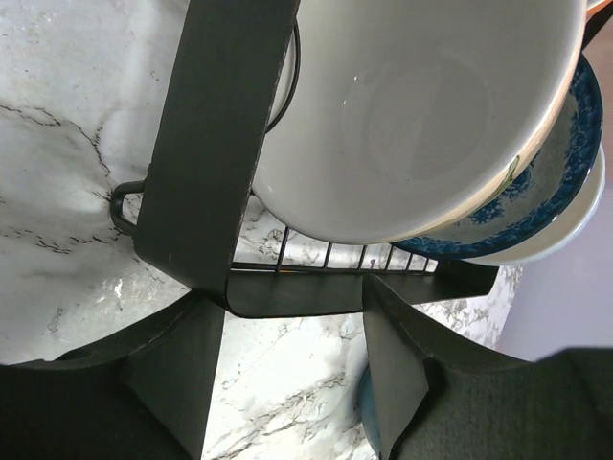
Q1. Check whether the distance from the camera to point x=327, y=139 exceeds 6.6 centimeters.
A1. yes

